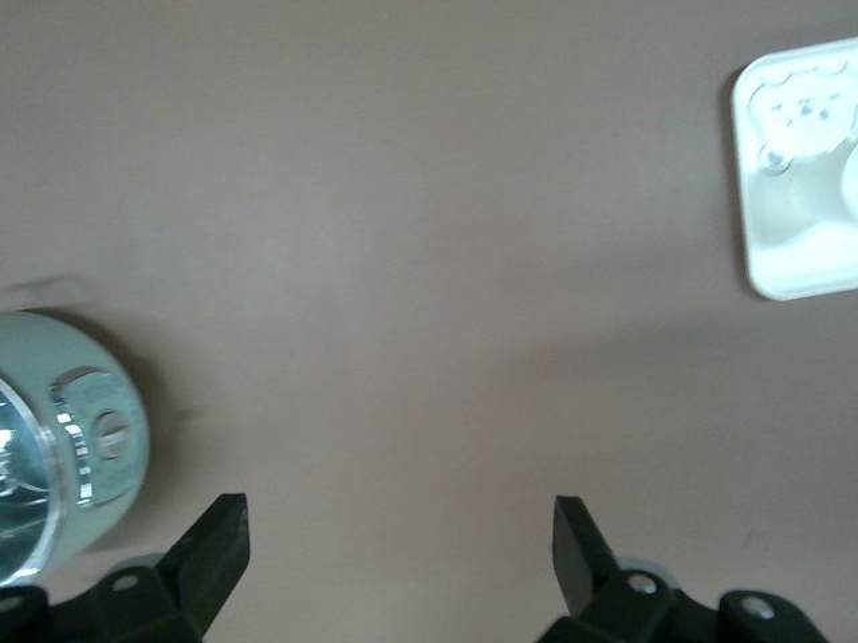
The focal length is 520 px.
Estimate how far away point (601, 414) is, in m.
0.519
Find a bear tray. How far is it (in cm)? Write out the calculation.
Position in the image: (805, 176)
Edges: (794, 50), (794, 299)
Apparent size = 299 − 50 = 249 px
Actual size ≈ 22.7 cm
Distance from the camera = focal length × actual size / apparent size = 520 × 22.7 / 249 = 47.4 cm
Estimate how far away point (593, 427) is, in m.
0.521
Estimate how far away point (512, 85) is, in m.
0.482
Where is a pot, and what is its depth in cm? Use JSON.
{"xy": [67, 444], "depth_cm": 41.2}
